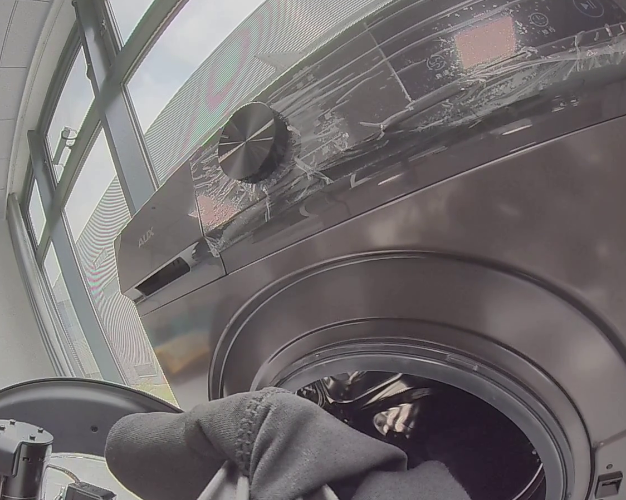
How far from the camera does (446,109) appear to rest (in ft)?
0.502

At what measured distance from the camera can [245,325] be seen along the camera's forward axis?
26.2cm

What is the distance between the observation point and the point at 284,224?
216mm

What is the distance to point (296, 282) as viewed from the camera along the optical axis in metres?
0.227

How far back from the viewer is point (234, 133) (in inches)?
8.60

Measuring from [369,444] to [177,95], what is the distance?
146.5 centimetres

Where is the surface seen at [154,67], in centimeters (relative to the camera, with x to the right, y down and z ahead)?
(-73.9, -96.0, 122.1)

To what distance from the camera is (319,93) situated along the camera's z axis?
192 mm

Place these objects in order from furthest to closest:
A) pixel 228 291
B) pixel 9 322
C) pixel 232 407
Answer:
pixel 9 322
pixel 228 291
pixel 232 407

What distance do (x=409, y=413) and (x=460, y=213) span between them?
47.4cm

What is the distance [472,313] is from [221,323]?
0.727ft

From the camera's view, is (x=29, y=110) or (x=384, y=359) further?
(x=29, y=110)

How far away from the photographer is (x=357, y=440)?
7.7 cm

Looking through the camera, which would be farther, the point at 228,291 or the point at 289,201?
the point at 228,291

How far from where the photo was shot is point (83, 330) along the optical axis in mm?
1926

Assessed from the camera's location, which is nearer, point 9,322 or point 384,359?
point 384,359

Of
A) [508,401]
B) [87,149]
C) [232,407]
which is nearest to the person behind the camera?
[232,407]

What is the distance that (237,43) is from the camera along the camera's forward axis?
3.209 ft

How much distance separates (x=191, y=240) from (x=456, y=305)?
226 mm

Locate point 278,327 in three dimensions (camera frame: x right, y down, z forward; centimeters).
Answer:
(-3.0, 6.8, 24.7)

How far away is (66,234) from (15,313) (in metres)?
1.542

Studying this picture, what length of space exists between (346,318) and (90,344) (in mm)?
2651

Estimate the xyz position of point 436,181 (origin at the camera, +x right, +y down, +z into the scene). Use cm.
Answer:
(7.2, -4.1, 16.8)
